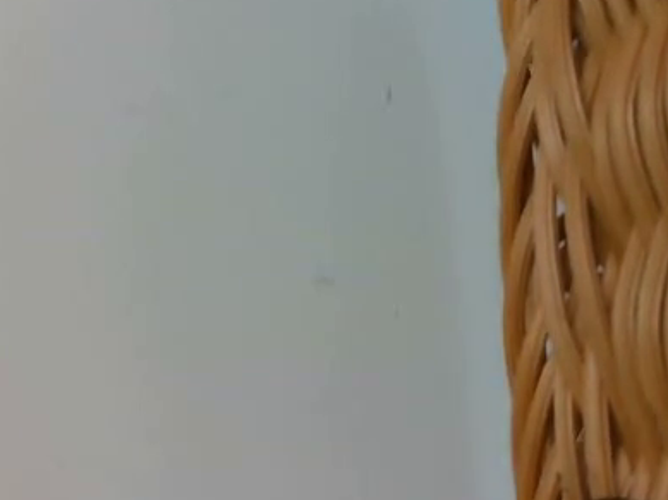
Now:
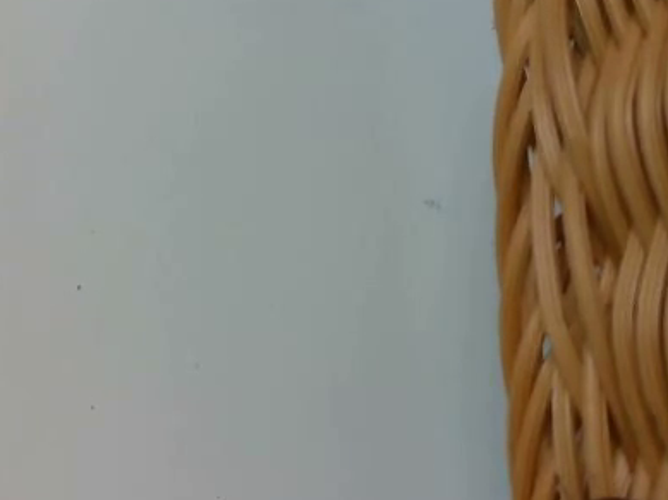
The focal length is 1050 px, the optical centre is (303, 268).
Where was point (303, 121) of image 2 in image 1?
[177, 207]
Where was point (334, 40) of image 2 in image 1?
[212, 121]
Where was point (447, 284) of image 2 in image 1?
[345, 358]
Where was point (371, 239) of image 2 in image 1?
[257, 320]
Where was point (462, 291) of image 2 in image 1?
[364, 364]
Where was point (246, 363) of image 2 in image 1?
[114, 461]
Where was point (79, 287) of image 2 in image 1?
out of view
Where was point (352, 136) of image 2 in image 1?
[235, 216]
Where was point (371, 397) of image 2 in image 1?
[257, 484]
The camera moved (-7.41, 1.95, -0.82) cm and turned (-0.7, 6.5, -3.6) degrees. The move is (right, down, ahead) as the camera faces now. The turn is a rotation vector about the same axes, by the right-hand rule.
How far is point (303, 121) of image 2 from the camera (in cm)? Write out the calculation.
In image 1: (177, 207)
Lens distortion: small
Without the rotation = (177, 207) rotated by (0.7, -6.5, 3.6) degrees = (59, 181)
Shift in x = 59 - 303 = -244 px
Pixels from centre = 59 - 303 = -244 px
Depth = (focal length * move right - pixels from centre * move ahead) / shift = (1050 * (-7.41) - (-244) * (-0.82)) / (-244) = (-7780.5 - 200.08) / (-244) = -7980.58 / (-244) = 32.7 cm
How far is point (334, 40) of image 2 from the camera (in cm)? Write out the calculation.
In image 1: (212, 121)
Lens distortion: small
Without the rotation = (212, 121) rotated by (0.7, -6.5, 3.6) degrees = (100, 96)
Shift in x = 100 - 334 = -234 px
Pixels from centre = 100 - 303 = -203 px
Depth = (focal length * move right - pixels from centre * move ahead) / shift = (1050 * (-7.41) - (-203) * (-0.82)) / (-234) = (-7780.5 - 166.46) / (-234) = -7946.96 / (-234) = 34.0 cm
